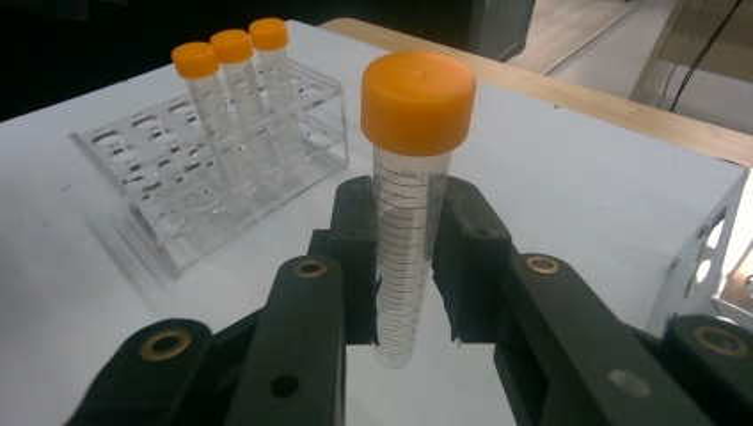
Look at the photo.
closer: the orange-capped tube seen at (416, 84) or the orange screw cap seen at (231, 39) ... The orange-capped tube.
